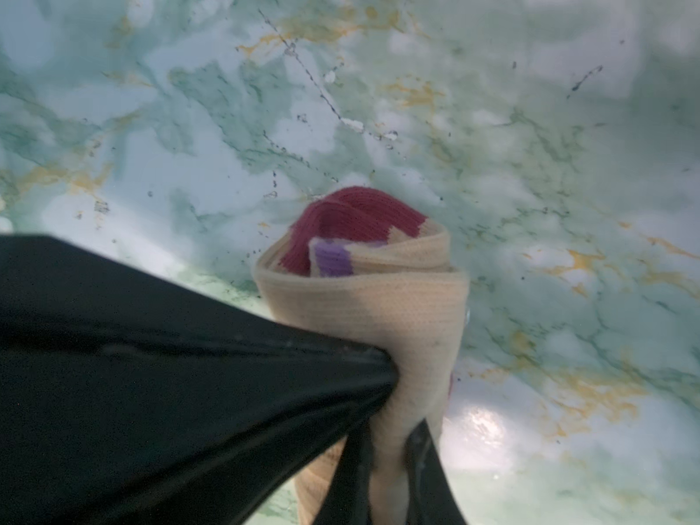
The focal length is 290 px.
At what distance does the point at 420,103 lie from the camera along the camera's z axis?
4.58 inches

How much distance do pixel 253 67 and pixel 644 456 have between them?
0.221 m

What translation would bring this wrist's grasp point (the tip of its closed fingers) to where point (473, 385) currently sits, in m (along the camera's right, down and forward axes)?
(0.042, -0.001, 0.023)

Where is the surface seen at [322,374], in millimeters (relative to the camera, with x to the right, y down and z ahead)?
(-5, 23, 65)

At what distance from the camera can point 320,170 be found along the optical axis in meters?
0.131

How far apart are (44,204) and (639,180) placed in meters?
0.285

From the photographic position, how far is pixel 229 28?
140 mm

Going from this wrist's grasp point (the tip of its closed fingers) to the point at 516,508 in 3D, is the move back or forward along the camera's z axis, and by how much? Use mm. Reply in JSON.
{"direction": "forward", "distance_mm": 21}

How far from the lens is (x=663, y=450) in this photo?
0.098 meters

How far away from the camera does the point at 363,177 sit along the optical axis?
12.6cm

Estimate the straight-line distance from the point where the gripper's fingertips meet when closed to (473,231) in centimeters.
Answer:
7.5

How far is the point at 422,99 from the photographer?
0.381 feet

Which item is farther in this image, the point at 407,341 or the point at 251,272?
the point at 251,272

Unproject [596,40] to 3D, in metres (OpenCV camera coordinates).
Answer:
(0.090, -0.076, 0.096)

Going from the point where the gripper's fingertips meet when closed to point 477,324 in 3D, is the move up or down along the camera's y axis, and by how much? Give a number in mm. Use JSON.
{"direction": "up", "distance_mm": 24}

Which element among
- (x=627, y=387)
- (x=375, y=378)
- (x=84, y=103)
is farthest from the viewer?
(x=84, y=103)

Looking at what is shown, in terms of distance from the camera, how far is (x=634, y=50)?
0.092 meters

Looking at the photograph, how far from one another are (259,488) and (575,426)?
11.5 cm

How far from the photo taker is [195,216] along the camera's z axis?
0.152m

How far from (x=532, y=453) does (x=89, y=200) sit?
9.51 inches

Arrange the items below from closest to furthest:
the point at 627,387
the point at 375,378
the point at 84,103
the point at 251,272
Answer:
the point at 375,378 < the point at 627,387 < the point at 251,272 < the point at 84,103

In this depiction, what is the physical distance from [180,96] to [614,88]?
0.186 metres

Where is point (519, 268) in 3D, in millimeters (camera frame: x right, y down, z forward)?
(67, 2, 109)

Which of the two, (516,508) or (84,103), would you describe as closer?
(516,508)

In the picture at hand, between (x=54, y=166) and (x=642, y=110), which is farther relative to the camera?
(x=54, y=166)

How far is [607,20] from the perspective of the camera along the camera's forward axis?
0.094 meters

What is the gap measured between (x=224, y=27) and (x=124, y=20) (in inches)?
2.25
